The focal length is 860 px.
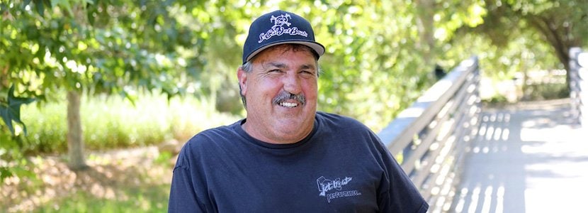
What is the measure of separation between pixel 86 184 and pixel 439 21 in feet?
20.0

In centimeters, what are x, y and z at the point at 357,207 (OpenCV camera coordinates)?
(20, 32, 269)

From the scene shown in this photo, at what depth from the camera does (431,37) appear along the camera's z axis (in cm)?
1352

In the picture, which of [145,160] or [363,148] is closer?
[363,148]

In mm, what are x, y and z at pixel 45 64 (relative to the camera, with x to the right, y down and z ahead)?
(-1951, -326, 6734)

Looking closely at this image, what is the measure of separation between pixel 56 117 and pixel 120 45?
8490 millimetres

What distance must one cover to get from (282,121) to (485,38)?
74.3ft

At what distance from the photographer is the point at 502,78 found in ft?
99.4

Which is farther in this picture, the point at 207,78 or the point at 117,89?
the point at 207,78

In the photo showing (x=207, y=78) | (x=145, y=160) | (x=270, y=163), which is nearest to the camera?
(x=270, y=163)

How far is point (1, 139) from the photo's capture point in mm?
5633

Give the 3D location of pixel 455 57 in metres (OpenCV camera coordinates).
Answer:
(3.44, -1.03, 18.23)

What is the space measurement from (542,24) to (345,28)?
15.1 m

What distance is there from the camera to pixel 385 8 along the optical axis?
46.2 ft

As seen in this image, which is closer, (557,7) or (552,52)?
(557,7)

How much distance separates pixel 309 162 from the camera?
2.68 m

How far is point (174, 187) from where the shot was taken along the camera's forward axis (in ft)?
8.69

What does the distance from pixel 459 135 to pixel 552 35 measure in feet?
56.1

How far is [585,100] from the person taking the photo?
31.4ft

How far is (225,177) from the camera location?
263 centimetres

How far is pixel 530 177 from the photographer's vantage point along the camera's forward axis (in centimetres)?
781

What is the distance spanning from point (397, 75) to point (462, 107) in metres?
3.47

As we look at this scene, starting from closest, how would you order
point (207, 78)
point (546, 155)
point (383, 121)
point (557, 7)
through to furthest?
1. point (546, 155)
2. point (383, 121)
3. point (557, 7)
4. point (207, 78)
